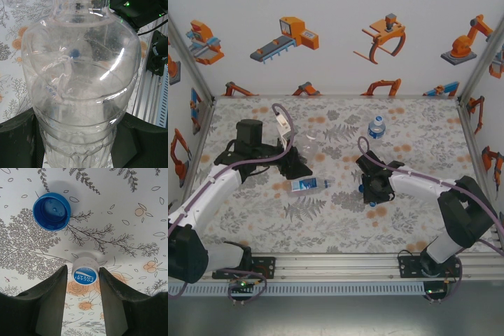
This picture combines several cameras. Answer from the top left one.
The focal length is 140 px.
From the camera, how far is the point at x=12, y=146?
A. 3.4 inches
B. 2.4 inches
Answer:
B
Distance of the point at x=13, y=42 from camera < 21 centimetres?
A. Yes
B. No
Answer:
B
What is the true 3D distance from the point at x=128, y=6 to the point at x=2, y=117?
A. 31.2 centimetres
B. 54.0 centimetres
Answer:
A
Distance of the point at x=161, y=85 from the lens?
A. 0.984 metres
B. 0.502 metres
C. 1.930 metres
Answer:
B
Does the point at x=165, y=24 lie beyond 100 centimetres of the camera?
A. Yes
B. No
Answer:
B
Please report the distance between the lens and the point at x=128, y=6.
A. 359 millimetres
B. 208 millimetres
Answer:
B
